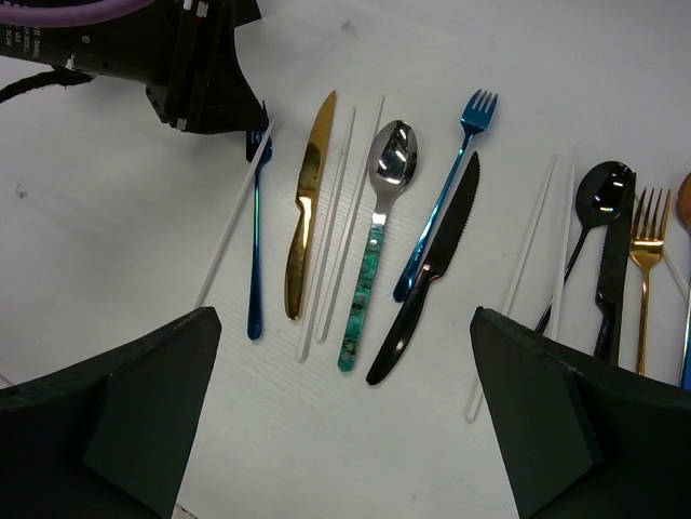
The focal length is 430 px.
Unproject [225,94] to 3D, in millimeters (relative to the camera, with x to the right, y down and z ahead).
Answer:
(-91, -127, 331)

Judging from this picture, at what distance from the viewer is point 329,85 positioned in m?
0.403

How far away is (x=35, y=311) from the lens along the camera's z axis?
36.7cm

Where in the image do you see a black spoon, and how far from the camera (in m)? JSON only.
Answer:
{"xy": [599, 205], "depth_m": 0.332}

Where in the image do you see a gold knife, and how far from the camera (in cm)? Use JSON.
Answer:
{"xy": [305, 216], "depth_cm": 36.5}

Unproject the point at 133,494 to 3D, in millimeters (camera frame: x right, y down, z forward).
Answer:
(-45, 51, 91)

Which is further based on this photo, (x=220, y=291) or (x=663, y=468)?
(x=220, y=291)

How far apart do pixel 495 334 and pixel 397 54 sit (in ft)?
1.167

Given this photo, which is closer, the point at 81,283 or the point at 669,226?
the point at 669,226

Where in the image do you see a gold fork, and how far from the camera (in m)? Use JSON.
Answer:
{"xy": [646, 249], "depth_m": 0.329}

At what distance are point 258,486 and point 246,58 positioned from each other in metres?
0.384

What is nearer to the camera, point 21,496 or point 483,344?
point 21,496

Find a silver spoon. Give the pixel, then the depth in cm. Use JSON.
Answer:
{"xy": [380, 205], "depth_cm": 35.8}

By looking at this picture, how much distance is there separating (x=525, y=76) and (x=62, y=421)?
430 millimetres

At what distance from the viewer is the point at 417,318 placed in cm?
33.2

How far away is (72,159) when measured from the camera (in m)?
0.407

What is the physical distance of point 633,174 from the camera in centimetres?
33.3

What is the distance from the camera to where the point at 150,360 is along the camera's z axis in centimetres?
9.9

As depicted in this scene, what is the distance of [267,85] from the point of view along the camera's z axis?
41.0cm

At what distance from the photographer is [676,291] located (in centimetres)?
32.3

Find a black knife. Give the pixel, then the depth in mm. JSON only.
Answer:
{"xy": [406, 319], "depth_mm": 331}

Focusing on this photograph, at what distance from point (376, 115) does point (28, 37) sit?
25.7 centimetres
